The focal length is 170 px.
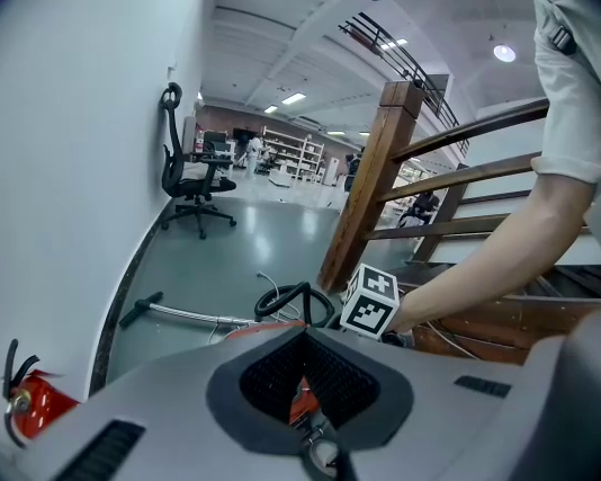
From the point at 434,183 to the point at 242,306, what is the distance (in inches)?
43.12

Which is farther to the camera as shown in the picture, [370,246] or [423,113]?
[423,113]

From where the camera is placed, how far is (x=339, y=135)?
5012mm

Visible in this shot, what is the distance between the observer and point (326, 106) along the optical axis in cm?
394.1

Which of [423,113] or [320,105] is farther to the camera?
[320,105]

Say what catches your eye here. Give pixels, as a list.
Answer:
- vacuum [301,397]

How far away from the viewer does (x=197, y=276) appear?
3.161ft

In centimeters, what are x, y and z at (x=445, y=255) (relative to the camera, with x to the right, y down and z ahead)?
(164.7, 15.3, 159.2)

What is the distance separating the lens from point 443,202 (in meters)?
1.499

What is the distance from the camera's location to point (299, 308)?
971 millimetres

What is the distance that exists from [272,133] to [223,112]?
1.844m

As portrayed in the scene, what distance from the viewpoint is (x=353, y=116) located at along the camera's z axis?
13.408 ft

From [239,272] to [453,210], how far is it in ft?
7.176

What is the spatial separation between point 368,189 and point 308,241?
3.515ft

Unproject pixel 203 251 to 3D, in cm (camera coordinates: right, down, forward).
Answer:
(-73.9, 8.1, 119.3)

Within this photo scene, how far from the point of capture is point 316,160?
5.281 meters

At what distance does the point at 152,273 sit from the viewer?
33.86 inches
